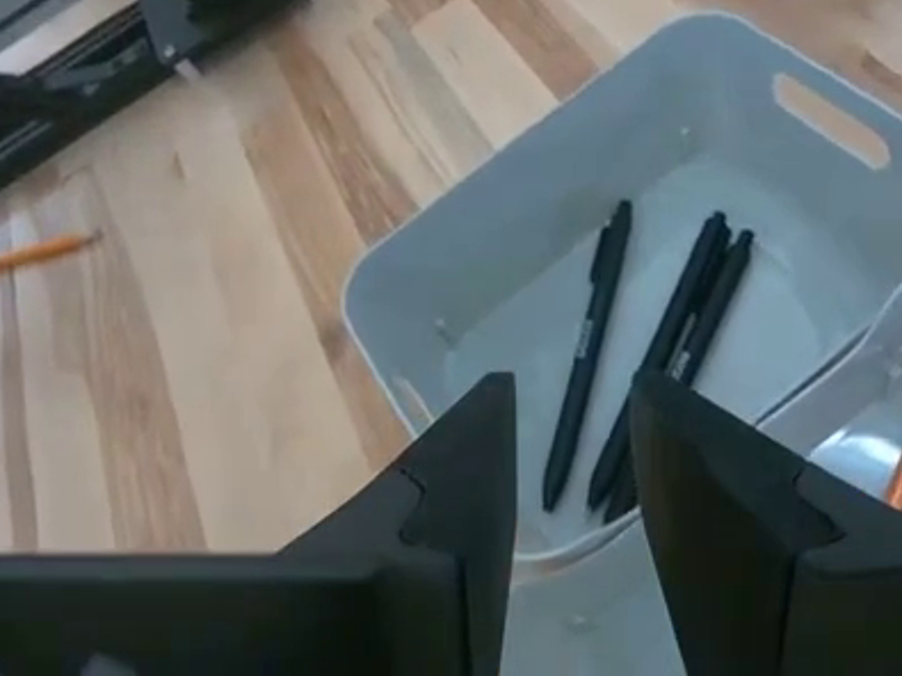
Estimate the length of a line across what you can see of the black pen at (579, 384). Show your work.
Real size: about 14.3 cm
Edge pixels: (551, 509), (621, 201)
Size in the image = sqrt((621 - 551)^2 + (509 - 201)^2) = 316 px
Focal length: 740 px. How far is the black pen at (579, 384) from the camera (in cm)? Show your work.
Distance from the camera = focal length * real size / size in the image = 740 * 14.3 / 316 = 33.5 cm
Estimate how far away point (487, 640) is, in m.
0.075
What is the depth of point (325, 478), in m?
0.342
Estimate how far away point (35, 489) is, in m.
0.396
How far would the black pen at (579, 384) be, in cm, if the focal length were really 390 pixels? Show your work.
Distance from the camera = focal length * real size / size in the image = 390 * 14.3 / 316 = 17.6 cm
